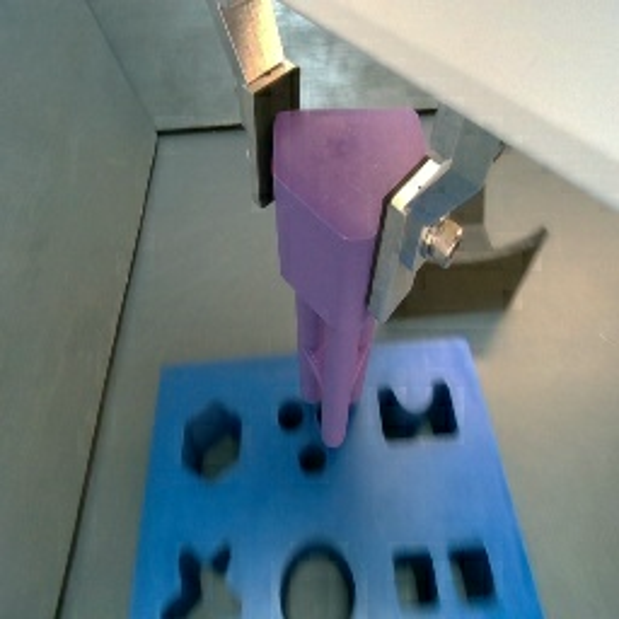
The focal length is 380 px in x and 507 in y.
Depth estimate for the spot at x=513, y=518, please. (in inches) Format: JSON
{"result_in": 8.7}
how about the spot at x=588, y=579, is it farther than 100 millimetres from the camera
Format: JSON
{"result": true}
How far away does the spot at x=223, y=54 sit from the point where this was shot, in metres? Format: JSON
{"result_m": 0.441}
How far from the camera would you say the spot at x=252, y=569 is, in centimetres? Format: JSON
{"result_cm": 21.6}
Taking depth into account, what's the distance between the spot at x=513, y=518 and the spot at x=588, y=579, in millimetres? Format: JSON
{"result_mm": 83}
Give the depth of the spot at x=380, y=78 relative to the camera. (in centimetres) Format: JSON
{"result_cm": 45.8}
